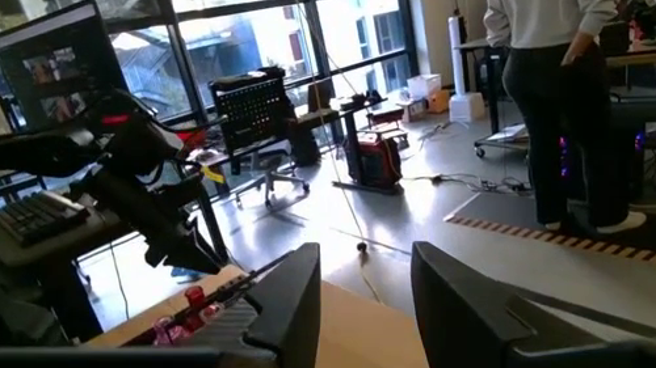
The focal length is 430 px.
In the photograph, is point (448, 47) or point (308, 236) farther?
point (448, 47)

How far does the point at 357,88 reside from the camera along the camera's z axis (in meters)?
5.156

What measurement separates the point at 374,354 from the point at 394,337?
0.032 metres

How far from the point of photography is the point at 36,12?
3064mm

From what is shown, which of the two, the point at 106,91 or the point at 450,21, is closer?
the point at 106,91

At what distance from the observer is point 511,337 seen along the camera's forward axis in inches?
2.37

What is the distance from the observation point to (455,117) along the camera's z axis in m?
4.926

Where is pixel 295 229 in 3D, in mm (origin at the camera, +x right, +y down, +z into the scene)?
(-236, 338, 3134)

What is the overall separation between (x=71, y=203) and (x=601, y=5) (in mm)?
2027

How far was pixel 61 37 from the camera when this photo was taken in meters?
1.082

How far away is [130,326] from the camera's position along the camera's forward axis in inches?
32.91

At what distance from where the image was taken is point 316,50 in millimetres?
4656

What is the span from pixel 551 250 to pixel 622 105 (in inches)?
37.32

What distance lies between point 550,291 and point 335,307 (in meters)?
1.771

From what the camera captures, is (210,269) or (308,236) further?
(308,236)

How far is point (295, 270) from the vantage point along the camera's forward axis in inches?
3.37

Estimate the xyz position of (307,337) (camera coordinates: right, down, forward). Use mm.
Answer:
(-4, 28, 78)

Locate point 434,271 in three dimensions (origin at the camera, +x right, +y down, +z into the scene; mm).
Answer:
(22, 18, 86)

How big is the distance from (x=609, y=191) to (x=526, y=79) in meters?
0.729

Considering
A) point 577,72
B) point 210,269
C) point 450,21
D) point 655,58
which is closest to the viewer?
point 210,269

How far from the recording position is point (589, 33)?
1.755 metres

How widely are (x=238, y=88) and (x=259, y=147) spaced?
0.369 metres

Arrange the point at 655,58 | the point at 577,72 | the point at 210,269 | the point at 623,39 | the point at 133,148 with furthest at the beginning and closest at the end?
the point at 623,39 → the point at 655,58 → the point at 577,72 → the point at 210,269 → the point at 133,148
